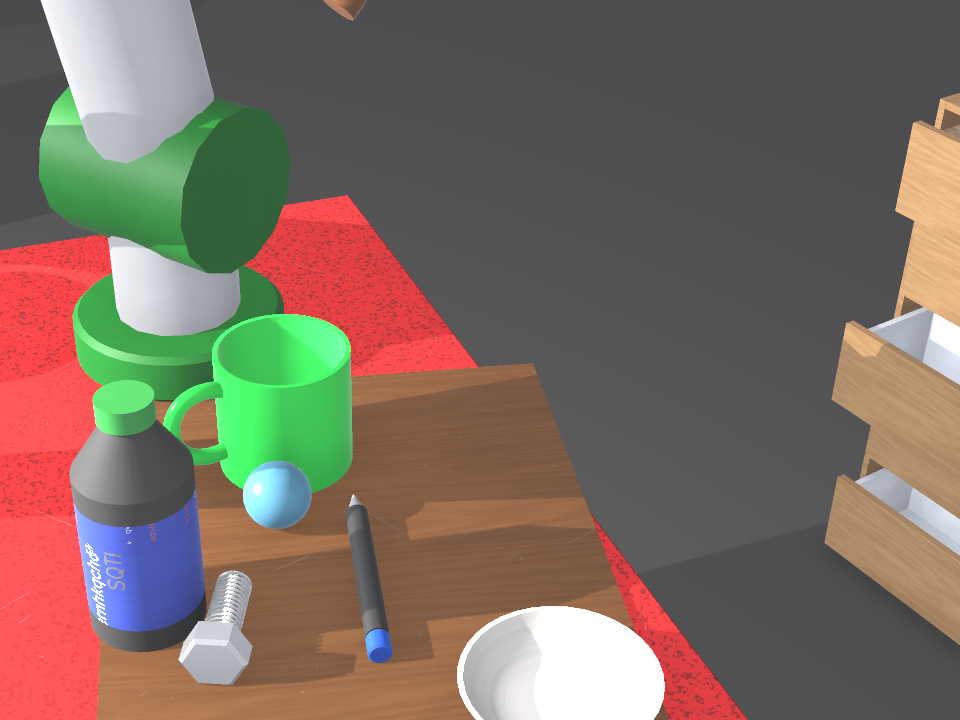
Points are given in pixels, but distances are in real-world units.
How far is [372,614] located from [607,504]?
1.338 metres

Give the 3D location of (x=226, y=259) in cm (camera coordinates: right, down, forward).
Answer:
(-16.2, -6.4, 95.6)

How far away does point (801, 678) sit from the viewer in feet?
6.037

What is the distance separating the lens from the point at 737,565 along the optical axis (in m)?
2.015

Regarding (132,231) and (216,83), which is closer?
(132,231)

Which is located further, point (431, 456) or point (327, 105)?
point (327, 105)

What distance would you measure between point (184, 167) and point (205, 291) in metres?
0.110

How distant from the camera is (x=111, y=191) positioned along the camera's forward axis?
36.48 inches

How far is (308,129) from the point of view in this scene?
3.155m

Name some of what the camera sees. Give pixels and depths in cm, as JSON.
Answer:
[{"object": "bottle", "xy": [138, 524], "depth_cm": 74.6}, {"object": "mug", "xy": [277, 412], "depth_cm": 87.2}]

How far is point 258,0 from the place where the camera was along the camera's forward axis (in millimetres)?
3807

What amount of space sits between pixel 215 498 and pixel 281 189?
0.704ft

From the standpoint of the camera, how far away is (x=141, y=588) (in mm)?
768

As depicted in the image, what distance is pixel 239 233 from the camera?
0.960 metres

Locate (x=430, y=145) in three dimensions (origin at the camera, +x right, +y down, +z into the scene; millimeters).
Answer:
(-103, -446, 3107)

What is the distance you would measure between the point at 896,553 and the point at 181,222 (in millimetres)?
1296

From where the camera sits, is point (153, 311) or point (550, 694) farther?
point (153, 311)

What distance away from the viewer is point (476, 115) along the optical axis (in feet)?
10.642
